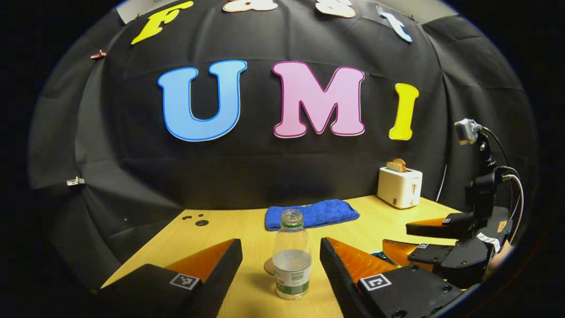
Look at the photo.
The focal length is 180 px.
Compared with point [239, 54], is point [240, 205] closer to the camera? (yes/no)
Answer:
No.
distance from camera to point [325, 89], in centimetres? A rough figure will do. Reply in plain English.
Answer:
Looks like 55 centimetres.
Give an estimate of the distance between point [315, 198] and point [241, 41]. I need it in centimetres. A rough figure will do. Reply in plain English.
Answer:
Looks like 76 centimetres.
Which one is closer up, point [315, 198] or point [241, 41]? Reply in plain English.
Answer:
Looks like point [241, 41].
Depth estimate for point [336, 193], please. I need it in centimetres. A rough figure will do. Reply in plain English.
Answer:
Somewhere near 70 centimetres.
